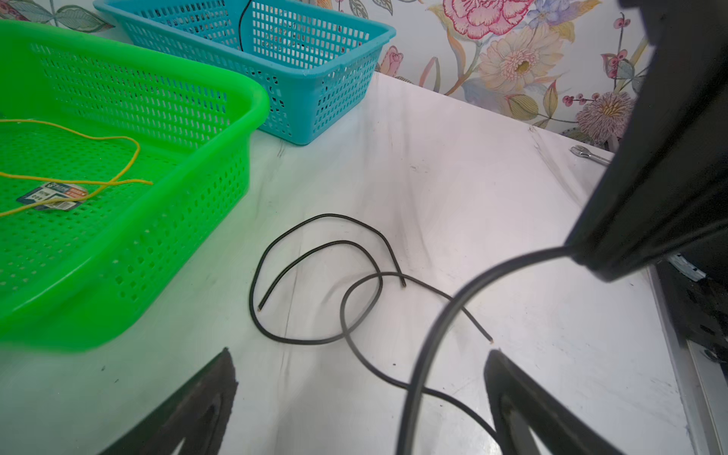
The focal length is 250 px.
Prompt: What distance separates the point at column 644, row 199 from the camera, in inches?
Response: 2.6 inches

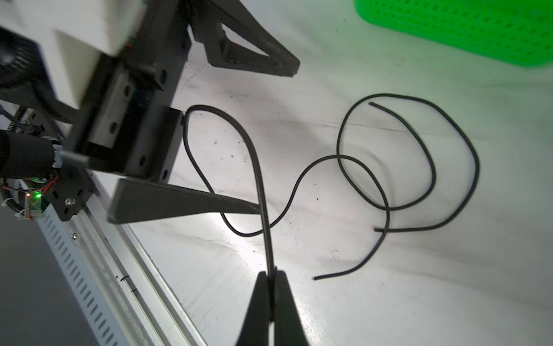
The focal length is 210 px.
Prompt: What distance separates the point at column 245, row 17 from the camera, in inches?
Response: 4.9 inches

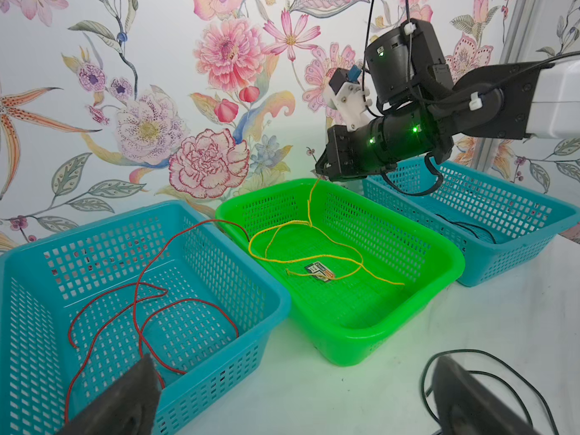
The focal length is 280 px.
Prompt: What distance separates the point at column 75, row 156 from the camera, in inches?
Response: 18.8 inches

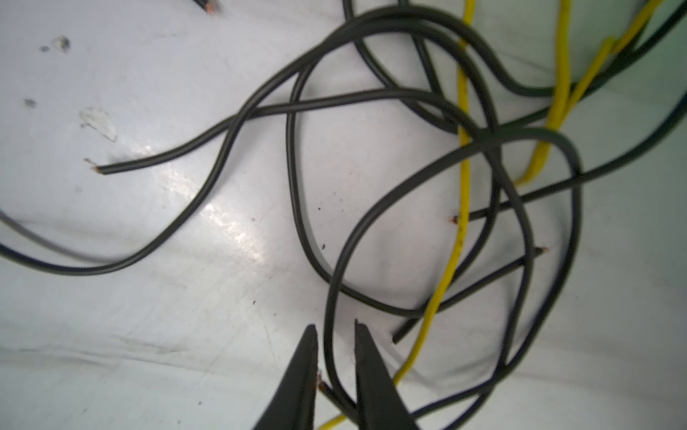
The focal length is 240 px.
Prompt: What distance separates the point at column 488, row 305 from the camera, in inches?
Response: 4.4 inches

